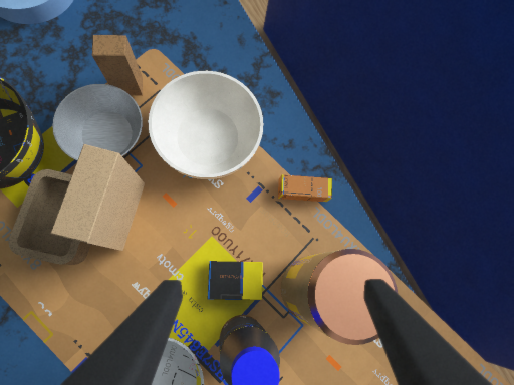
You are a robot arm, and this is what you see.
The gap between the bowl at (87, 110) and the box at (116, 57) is 0.5 cm.
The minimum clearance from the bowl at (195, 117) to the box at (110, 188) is 2.7 cm.
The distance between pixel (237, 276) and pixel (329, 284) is 12.1 cm.
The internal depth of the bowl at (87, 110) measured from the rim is 2.9 cm.
